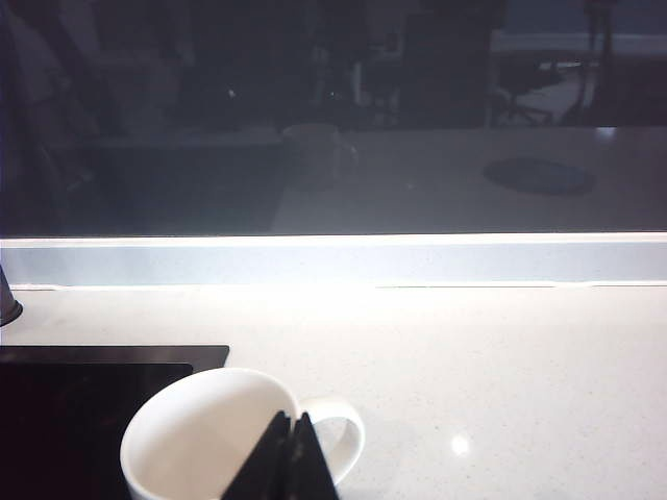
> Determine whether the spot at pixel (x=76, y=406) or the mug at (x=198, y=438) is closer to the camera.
mug at (x=198, y=438)
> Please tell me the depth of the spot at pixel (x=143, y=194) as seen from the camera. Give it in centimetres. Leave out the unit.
50.8
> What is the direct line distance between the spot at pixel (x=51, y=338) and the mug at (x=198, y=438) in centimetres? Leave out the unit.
27.2
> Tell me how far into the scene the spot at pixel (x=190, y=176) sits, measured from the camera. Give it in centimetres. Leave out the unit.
49.9
